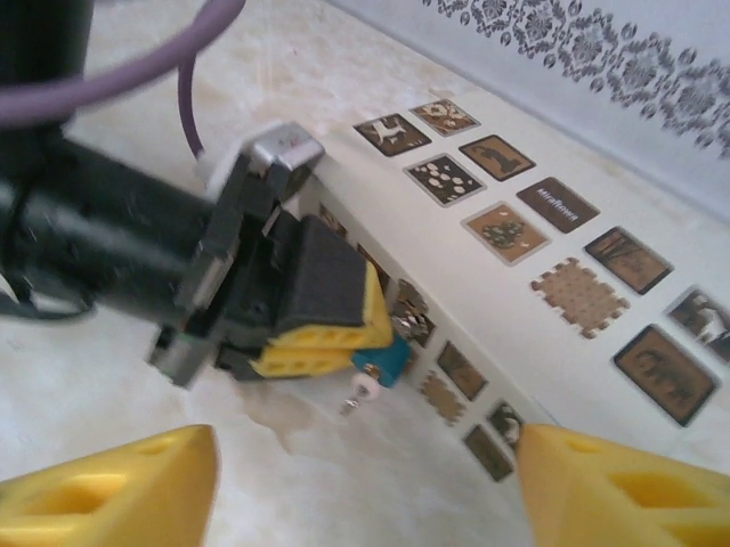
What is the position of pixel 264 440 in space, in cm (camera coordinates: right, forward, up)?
(-5.5, 24.2, -8.8)

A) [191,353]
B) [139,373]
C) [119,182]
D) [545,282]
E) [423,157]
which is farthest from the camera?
[423,157]

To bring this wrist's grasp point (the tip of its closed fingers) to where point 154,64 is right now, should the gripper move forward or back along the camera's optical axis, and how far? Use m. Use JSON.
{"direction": "forward", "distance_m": 0.027}

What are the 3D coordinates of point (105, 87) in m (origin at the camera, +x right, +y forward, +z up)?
(-0.068, 0.117, 0.050)

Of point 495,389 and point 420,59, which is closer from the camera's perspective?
point 495,389

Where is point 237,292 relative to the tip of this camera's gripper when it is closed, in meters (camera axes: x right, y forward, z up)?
(-0.048, 0.075, 0.030)

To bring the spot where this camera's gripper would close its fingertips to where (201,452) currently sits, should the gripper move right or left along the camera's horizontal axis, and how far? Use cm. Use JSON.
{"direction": "left", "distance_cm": 3.2}

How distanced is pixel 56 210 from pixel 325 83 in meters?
0.39

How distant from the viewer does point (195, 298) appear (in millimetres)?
160

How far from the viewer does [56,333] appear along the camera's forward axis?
0.857 feet

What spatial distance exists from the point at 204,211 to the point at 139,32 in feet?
1.47

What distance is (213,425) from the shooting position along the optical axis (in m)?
0.24

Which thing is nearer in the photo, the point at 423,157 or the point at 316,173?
the point at 316,173

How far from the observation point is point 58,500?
2.67 inches

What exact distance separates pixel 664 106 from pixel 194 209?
487mm

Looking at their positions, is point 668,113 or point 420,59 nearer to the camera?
point 668,113

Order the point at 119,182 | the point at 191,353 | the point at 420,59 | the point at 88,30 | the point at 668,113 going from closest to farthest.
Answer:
the point at 88,30, the point at 119,182, the point at 191,353, the point at 668,113, the point at 420,59

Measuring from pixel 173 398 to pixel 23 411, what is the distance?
7.4 centimetres

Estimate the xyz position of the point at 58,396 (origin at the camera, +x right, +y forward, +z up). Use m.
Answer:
(-0.165, 0.239, -0.064)

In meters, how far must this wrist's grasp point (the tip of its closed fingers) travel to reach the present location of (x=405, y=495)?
0.16

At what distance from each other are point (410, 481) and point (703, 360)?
15.6cm

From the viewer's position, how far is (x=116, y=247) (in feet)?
0.51

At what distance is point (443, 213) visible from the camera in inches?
9.83

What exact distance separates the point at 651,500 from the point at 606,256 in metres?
0.20

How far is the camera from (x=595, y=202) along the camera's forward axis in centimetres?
27.7

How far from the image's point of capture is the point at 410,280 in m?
0.22

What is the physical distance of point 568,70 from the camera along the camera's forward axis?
1.623 ft
